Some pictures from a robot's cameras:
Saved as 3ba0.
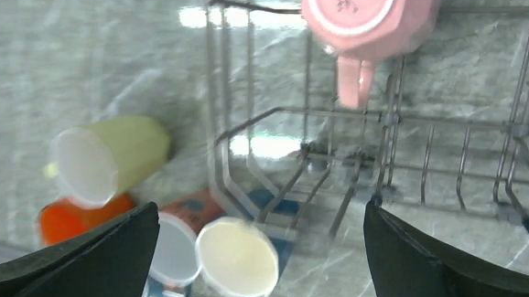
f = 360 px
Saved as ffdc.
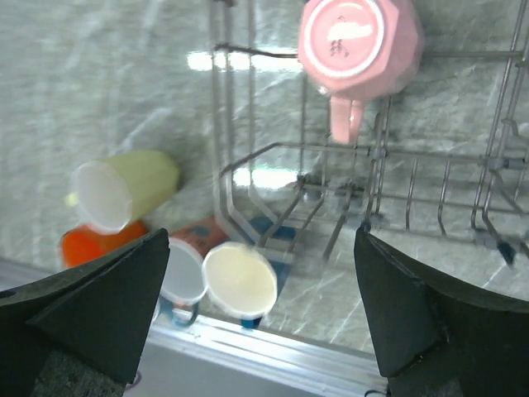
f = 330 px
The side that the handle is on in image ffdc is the right.
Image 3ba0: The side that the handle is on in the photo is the right.
